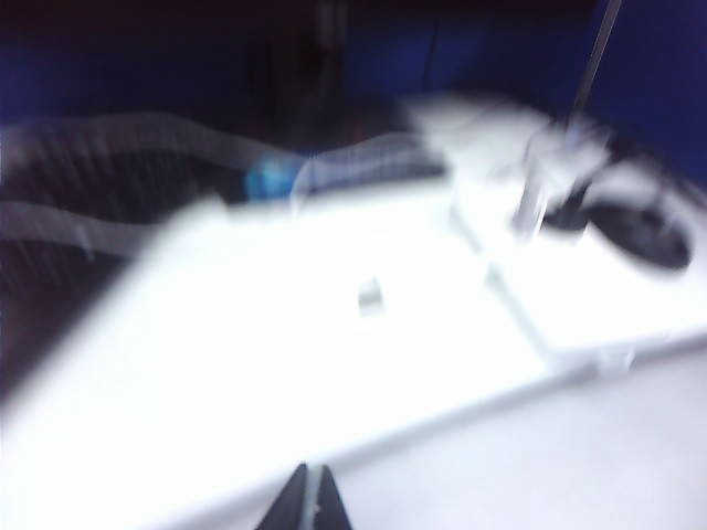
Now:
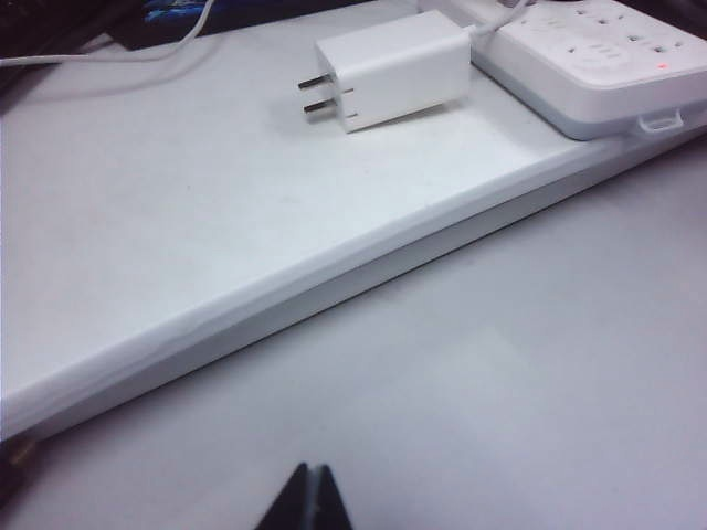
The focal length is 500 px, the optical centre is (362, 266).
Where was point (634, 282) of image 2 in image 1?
[584, 469]
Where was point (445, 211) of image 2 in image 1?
[451, 406]
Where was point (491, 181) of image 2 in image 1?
[486, 385]
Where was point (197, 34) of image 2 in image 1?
[282, 199]
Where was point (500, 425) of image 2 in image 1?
out of view
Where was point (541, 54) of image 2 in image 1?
[536, 289]
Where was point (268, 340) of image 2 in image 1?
hidden
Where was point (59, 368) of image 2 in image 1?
[188, 501]
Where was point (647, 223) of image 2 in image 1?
[603, 418]
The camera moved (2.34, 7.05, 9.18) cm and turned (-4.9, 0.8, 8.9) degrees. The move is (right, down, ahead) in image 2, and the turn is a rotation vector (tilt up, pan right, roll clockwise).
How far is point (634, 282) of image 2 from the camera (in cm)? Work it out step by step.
Match in image 1: (584, 469)
Lens distortion: small
Without the rotation = (584, 469) rotated by (4.9, -0.8, -8.9) degrees = (594, 385)
Disparity in y = 385 − 282 = 103 px
Pixels from centre = 385 − 266 = 119 px
Depth = (focal length × move down − pixels from centre × move ahead) ÷ disparity = (500 × 7.05 − 119 × 9.18) ÷ 103 = (3525 − 1092.42) ÷ 103 = 2432.58 ÷ 103 = 23.6 cm
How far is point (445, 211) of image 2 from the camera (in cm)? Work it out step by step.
Match in image 1: (451, 406)
Lens distortion: small
Without the rotation = (451, 406) rotated by (4.9, -0.8, -8.9) degrees = (459, 346)
Disparity in y = 346 − 211 = 135 px
Pixels from centre = 346 − 266 = 80 px
Depth = (focal length × move down − pixels from centre × move ahead) ÷ disparity = (500 × 7.05 − 80 × 9.18) ÷ 135 = (3525 − 734.4) ÷ 135 = 2790.6 ÷ 135 = 20.7 cm
